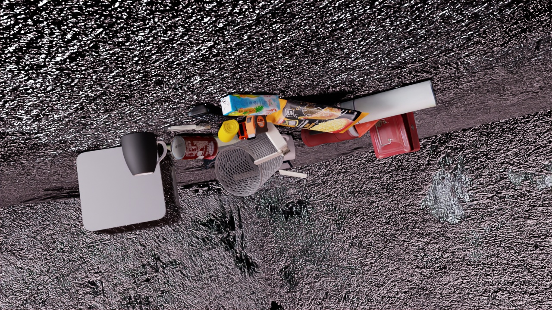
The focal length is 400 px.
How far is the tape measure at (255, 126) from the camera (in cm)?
97.7
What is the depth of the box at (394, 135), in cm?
124.5
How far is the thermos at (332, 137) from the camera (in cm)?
122.1
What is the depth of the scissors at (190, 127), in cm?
96.0
